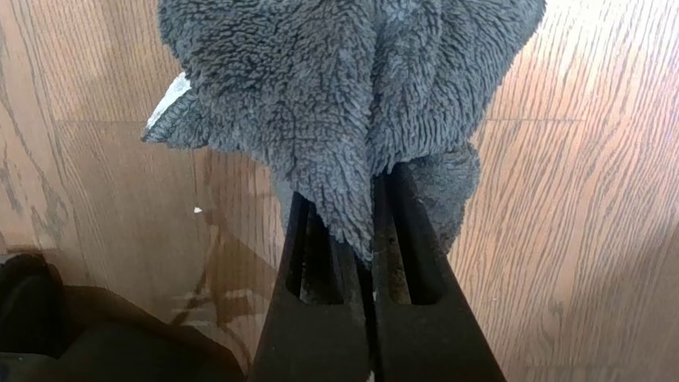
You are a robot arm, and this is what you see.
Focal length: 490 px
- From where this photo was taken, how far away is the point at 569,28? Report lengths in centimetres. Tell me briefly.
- Depth: 46.0 centimeters.
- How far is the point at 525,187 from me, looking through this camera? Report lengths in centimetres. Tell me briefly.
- Roughly 54.4 centimeters from the viewpoint.
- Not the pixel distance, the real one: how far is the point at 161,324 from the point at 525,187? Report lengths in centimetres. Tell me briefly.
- Just about 44.9 centimeters.
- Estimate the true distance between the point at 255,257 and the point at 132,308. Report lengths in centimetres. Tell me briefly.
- ~16.5 centimeters
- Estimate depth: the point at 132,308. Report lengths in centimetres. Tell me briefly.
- Looks like 57.1 centimeters.
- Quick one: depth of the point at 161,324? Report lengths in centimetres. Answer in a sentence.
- It's 58.2 centimeters away.
